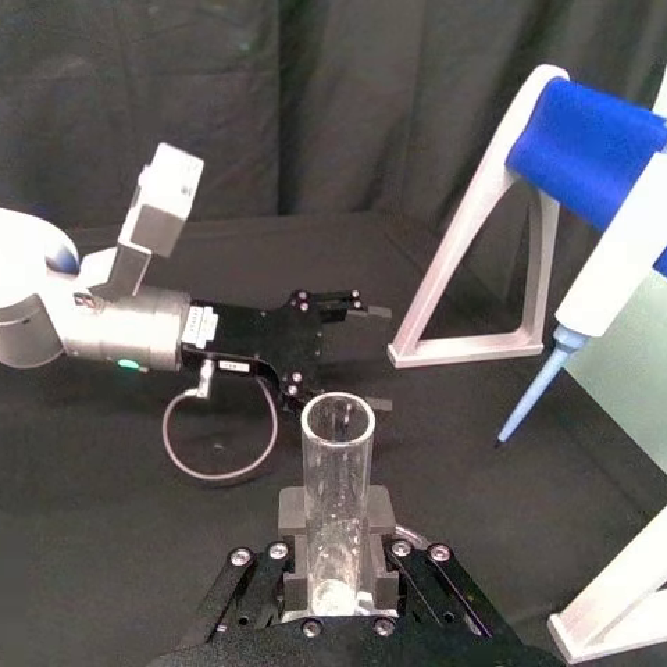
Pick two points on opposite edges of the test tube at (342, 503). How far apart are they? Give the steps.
Physical size: about 1.6 cm
Edges: (305, 503), (366, 503)
Size in the image = 366 - 305 = 61 px
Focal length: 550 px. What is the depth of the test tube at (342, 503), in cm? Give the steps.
Distance from the camera = focal length * physical size / size in the image = 550 * 1.6 / 61 = 14.4 cm
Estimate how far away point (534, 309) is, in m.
0.55
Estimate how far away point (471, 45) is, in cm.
69.2
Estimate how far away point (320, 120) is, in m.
0.74
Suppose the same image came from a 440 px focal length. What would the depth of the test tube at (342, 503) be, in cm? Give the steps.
Distance from the camera = focal length * physical size / size in the image = 440 * 1.6 / 61 = 11.5 cm
